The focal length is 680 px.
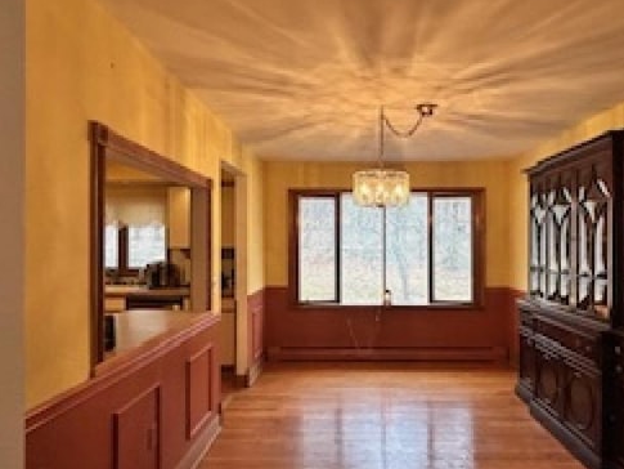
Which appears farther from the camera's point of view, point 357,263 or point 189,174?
point 357,263

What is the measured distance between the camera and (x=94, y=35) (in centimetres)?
285

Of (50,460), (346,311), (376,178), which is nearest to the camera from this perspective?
(50,460)

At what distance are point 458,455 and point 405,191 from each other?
2.02 meters

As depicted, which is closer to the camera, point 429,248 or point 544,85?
point 544,85

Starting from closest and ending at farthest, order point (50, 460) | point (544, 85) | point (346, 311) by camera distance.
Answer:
1. point (50, 460)
2. point (544, 85)
3. point (346, 311)

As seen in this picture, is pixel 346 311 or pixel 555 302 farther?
pixel 346 311

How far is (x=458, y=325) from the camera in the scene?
27.2 feet

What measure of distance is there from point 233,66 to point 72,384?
1.97 m

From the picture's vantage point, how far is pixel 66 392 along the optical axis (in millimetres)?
2531

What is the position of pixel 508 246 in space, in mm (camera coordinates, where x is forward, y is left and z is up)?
(8244, -2400, -149)

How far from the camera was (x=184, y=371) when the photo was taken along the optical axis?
4400 millimetres

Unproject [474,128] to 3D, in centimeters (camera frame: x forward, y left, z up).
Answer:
(588, -140, 92)

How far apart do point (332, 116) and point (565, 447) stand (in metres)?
2.96

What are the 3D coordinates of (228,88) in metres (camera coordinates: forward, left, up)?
(4.35, 0.52, 0.92)

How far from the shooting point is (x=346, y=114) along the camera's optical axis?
5.18 m

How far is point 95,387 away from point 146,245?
621 centimetres

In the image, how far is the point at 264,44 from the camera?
3.39 m

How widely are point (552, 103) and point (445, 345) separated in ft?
13.7

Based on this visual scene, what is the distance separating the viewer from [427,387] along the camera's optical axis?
6877 millimetres

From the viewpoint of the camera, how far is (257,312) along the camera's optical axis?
25.7 feet

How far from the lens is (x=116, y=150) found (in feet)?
10.2

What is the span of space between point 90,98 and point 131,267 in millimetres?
6313
